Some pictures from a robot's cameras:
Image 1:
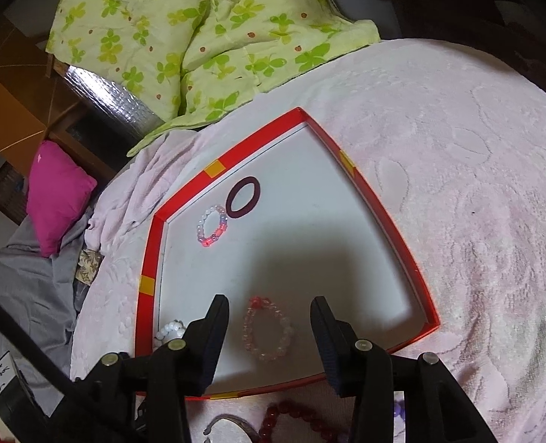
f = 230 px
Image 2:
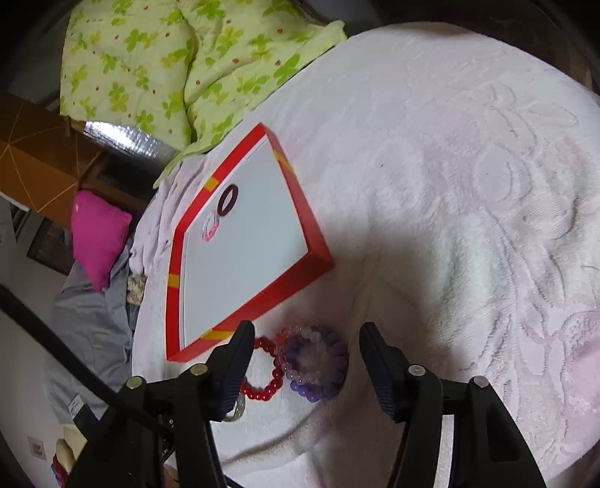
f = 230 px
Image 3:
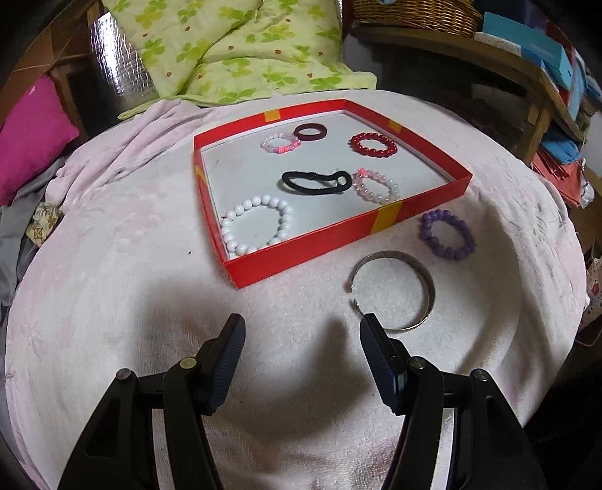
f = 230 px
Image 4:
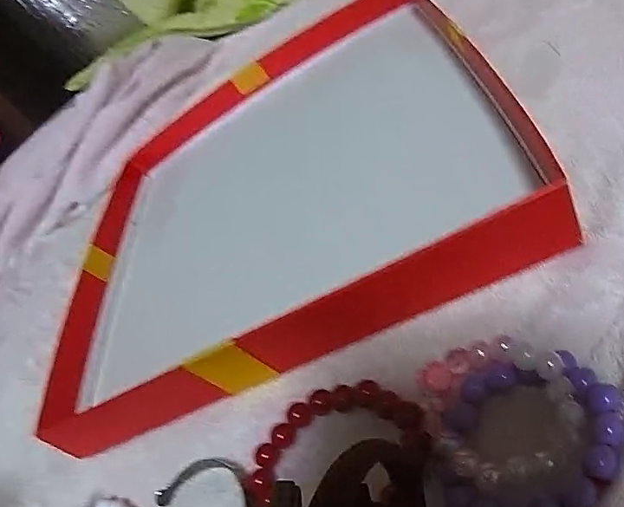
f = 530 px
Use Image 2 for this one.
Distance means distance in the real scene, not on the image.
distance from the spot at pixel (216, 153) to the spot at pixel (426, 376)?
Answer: About 619 mm
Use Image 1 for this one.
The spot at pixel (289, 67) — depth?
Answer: About 459 mm
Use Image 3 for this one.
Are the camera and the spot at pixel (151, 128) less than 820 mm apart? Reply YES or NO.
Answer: YES
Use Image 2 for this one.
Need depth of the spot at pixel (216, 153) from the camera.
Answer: About 517 mm
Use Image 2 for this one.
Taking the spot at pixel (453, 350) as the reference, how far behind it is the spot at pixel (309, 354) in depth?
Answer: About 57 mm
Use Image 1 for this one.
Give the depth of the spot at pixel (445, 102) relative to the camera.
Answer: About 189 mm
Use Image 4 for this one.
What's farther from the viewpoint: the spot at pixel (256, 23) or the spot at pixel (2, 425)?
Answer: The spot at pixel (256, 23)
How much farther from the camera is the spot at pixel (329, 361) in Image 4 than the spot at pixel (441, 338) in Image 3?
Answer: 66 mm
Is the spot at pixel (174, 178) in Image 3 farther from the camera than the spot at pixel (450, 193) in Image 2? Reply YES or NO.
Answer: YES
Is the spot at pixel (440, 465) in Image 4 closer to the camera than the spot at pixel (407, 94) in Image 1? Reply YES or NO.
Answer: YES
